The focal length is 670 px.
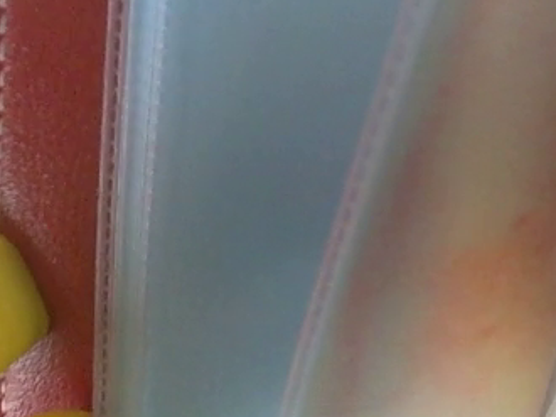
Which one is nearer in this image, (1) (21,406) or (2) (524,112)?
(2) (524,112)

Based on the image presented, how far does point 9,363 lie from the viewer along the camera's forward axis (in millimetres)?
89

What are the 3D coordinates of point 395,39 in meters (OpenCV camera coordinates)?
(0.012, -0.018, 0.068)

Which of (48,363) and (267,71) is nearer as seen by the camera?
(267,71)

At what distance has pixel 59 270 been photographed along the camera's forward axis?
0.283 ft

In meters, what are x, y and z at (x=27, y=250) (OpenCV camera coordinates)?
(-0.031, 0.005, 0.088)

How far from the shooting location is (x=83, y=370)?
0.295 feet

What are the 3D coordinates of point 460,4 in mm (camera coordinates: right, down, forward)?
(18, -20, 64)

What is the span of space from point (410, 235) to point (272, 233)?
0.051 ft

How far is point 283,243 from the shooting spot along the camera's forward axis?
7.6 cm

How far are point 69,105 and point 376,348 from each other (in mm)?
44

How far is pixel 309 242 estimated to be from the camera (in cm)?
7.7

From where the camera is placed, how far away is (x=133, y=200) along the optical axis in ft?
0.24

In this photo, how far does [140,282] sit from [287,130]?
23 mm

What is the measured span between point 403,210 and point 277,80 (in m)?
0.02

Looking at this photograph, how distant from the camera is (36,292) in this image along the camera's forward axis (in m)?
0.09

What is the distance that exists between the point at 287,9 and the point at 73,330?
0.05m

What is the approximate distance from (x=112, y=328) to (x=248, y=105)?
31mm

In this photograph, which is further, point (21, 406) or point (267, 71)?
point (21, 406)

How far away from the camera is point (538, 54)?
2.68 inches

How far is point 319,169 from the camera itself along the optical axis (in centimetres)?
7.4
